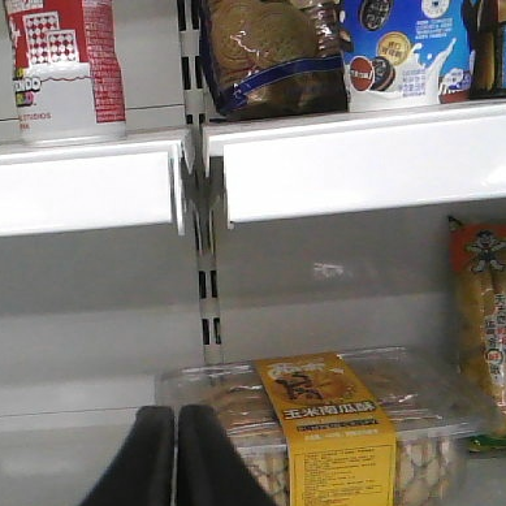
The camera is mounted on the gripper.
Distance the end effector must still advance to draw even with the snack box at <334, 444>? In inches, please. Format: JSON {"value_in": 10}
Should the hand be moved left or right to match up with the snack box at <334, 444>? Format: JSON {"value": "right"}
